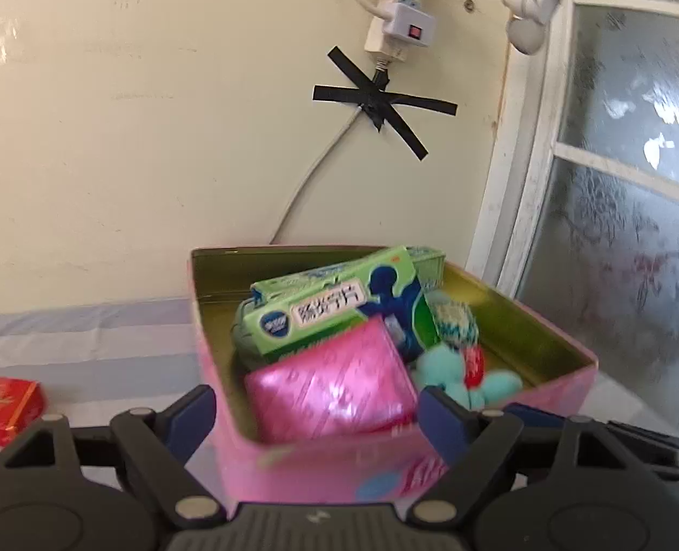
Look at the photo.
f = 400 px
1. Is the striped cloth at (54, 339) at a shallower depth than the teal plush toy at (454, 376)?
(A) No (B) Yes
A
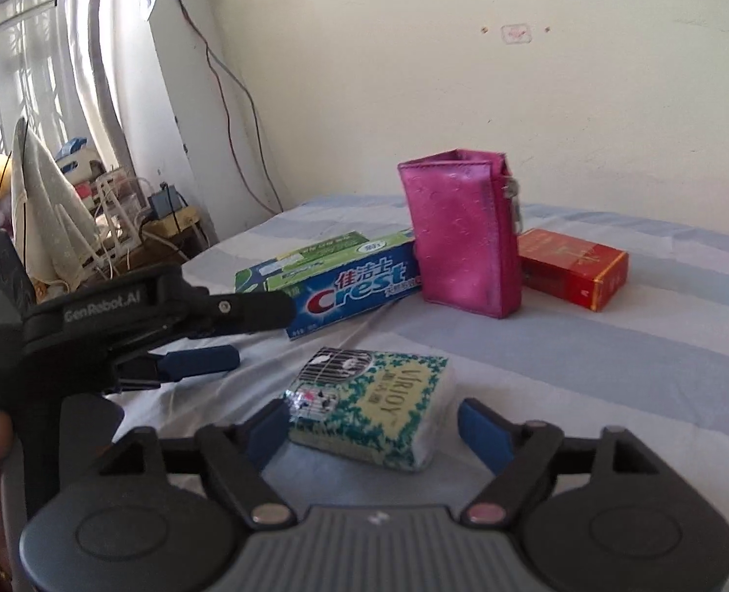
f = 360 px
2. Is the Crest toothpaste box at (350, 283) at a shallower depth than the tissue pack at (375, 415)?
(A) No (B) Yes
A
